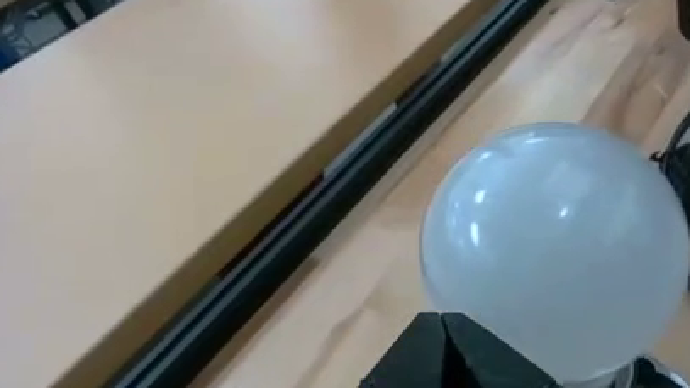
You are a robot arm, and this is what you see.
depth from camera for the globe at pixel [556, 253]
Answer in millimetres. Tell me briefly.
Its depth is about 104 mm.
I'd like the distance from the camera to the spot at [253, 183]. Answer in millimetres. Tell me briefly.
Close to 420 mm.
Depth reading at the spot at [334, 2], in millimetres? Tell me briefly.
Roughly 672 mm from the viewpoint.
